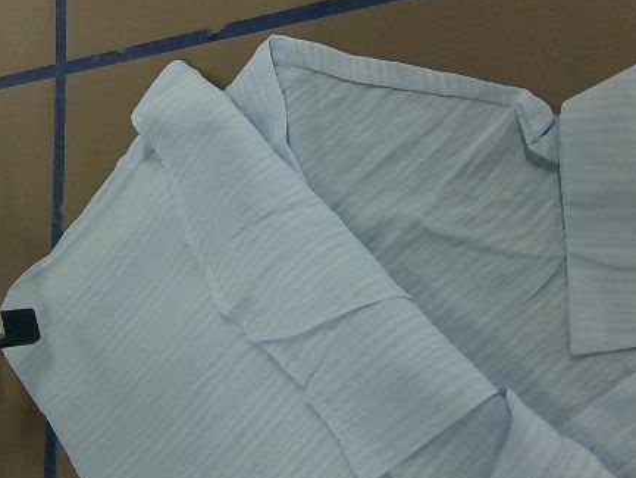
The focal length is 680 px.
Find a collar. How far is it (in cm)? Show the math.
Position in the image: (629, 131)
Endpoints: (630, 68), (630, 347)
Size in pixels = 347 - 68 = 279 px
True size ~ 12.7 cm
Distance = focal length * true size / size in pixels = 680 * 12.7 / 279 = 31.0 cm
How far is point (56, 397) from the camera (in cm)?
44.6
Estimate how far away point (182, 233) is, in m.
0.42
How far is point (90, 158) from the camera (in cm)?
46.9
